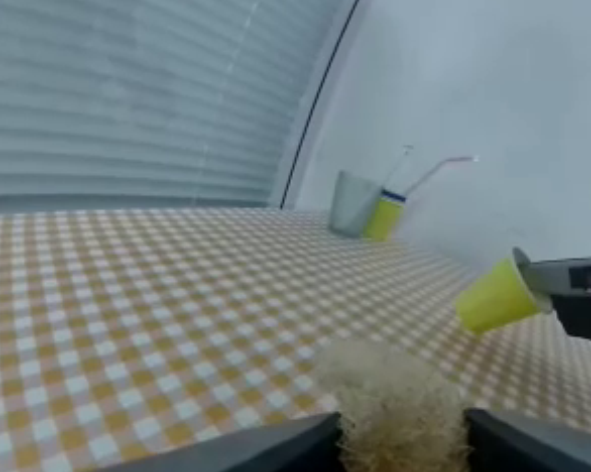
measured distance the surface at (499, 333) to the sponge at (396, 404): 31 centimeters
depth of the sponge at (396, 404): 8 centimeters
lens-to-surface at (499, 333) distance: 30 centimeters
